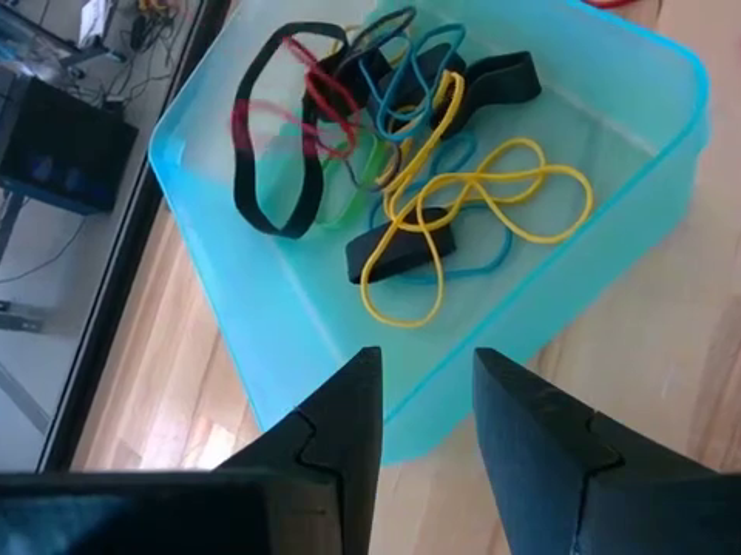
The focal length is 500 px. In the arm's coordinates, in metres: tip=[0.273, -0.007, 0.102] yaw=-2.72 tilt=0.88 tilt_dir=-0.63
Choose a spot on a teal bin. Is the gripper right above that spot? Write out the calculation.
Teal bin: at (616, 116)
Spot straight below the gripper: (552, 418)
Error right in the image ≈ 0.045 m
Error up in the image ≈ 0.118 m
Image right, in the arm's axes = (cos(yaw), sin(yaw)) = (cos(-2.72), sin(-2.72)) = (-0.912, -0.409)
Image up, in the arm's axes = (-sin(yaw), cos(yaw)) = (0.409, -0.912)
Move = error right · image right + error up · image up = 0.045 · (-0.912, -0.409) + 0.118 · (0.409, -0.912) = (0.007, -0.126) m
New position = tip + move = (0.273, -0.007) + (0.007, -0.126) = (0.280, -0.133) m
Distance to move = √(0.007² + (-0.126)²) = 0.126 m
Lined up (within 0.02 m)? 0.126 ≥ 0.02, so no
